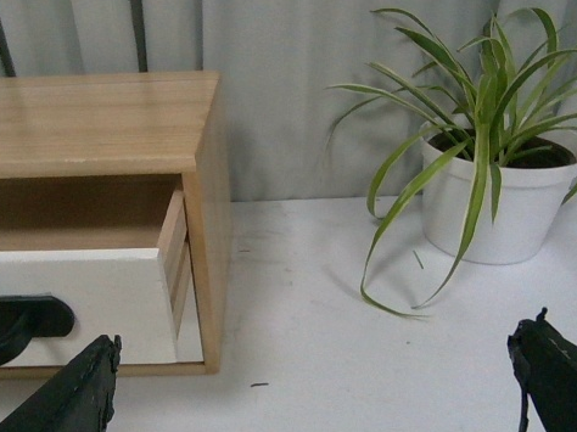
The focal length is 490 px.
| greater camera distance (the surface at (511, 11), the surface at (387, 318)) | The surface at (511, 11) |
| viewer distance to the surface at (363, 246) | 627 millimeters |
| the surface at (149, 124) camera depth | 384 millimeters |
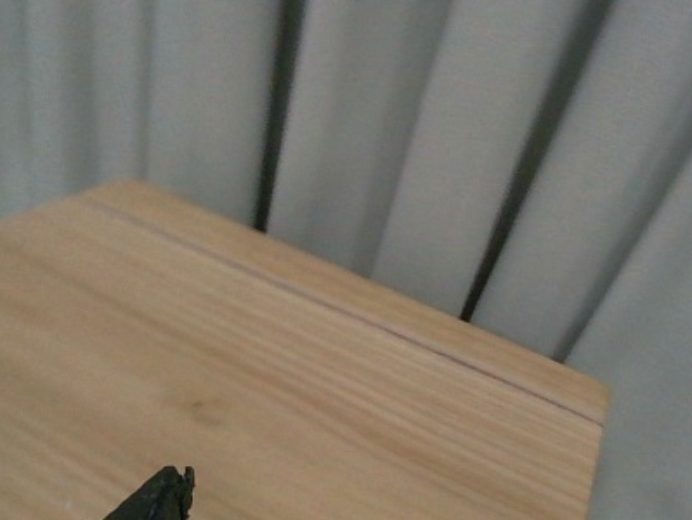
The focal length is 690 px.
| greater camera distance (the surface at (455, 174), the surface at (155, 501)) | The surface at (455, 174) |
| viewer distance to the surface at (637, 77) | 361 millimeters |
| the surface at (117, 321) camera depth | 349 millimeters |
